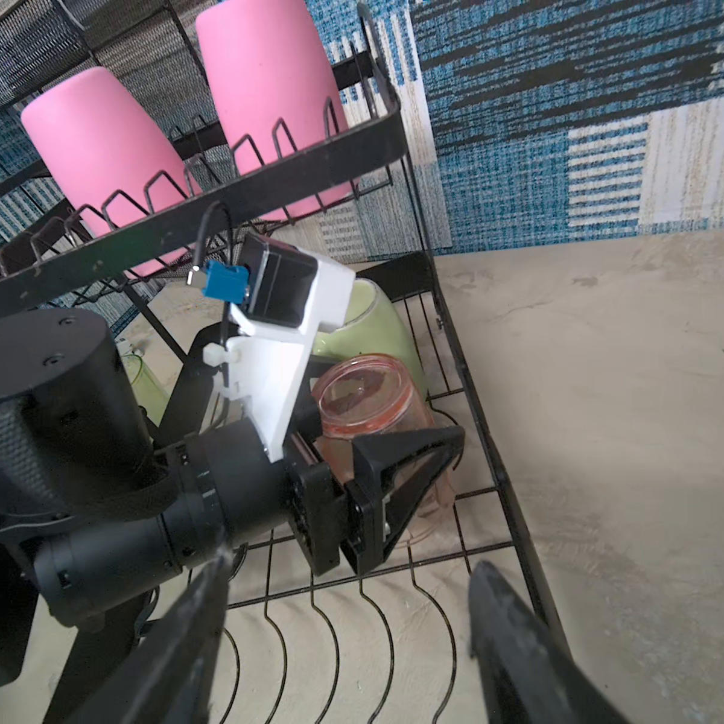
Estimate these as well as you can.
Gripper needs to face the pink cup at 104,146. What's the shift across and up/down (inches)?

Left: 5.8 inches / up: 3.4 inches.

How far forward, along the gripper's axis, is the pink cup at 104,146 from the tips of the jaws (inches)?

Roughly 8.0 inches.

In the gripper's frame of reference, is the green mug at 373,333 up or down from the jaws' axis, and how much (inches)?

Down: 1.1 inches.

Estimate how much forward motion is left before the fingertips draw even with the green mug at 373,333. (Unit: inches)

Roughly 8.2 inches.

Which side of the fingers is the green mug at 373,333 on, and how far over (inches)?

Right: 0.6 inches.

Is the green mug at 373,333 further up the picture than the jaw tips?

Yes.

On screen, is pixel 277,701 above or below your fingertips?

Below.

